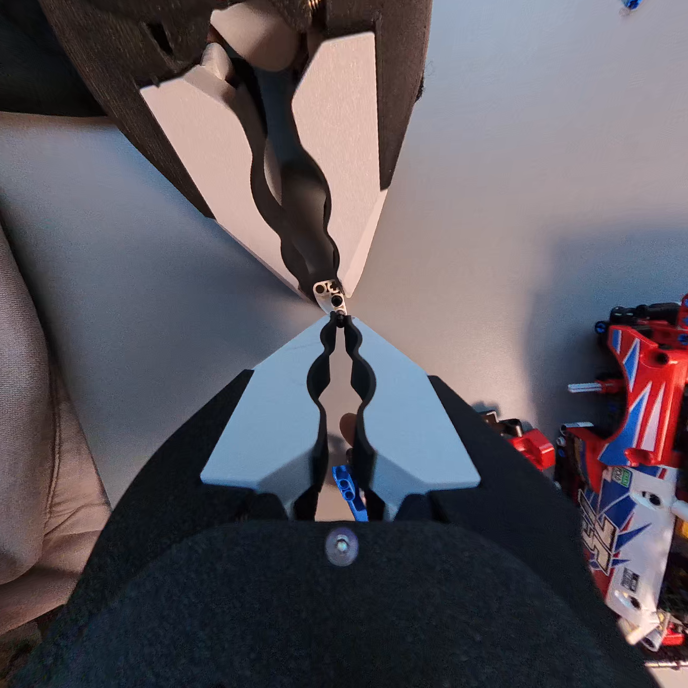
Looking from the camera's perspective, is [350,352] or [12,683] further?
[350,352]

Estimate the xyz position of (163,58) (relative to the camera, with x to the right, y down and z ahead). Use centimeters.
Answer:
(-4.8, -7.5, 7.6)

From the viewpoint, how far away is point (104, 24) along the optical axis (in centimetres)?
7.1

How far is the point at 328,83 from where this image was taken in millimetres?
80

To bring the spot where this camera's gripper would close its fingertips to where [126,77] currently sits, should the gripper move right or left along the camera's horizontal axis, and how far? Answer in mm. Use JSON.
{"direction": "left", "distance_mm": 59}

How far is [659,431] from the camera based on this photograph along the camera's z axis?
131 mm

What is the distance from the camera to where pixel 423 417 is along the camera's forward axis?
0.079 metres

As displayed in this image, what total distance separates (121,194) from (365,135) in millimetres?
145

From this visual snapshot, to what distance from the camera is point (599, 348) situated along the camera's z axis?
0.557 feet

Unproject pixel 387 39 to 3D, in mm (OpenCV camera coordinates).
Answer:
(11, -77, 73)

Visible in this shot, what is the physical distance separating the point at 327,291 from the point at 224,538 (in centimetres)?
12.6

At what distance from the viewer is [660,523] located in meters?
0.141

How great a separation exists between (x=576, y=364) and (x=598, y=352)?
14mm

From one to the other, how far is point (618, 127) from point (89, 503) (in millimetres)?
380

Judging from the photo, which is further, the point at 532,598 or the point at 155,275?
the point at 155,275

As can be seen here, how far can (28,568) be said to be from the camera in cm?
17.1

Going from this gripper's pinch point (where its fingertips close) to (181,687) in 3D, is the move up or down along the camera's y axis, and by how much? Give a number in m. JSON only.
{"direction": "down", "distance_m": 0.058}

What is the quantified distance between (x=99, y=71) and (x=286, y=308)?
0.110 m

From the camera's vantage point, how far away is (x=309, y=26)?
0.071 m

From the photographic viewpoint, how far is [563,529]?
0.056 m

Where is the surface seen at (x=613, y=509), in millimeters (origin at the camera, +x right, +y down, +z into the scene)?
(146, 90, 156)

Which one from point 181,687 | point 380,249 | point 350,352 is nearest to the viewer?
point 181,687

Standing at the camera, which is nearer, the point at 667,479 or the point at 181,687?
the point at 181,687

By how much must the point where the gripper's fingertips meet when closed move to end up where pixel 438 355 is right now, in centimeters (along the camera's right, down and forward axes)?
(5.7, 2.1, 2.1)

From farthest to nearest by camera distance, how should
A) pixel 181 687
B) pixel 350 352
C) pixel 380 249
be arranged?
1. pixel 380 249
2. pixel 350 352
3. pixel 181 687

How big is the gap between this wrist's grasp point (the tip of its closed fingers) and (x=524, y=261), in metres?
0.105
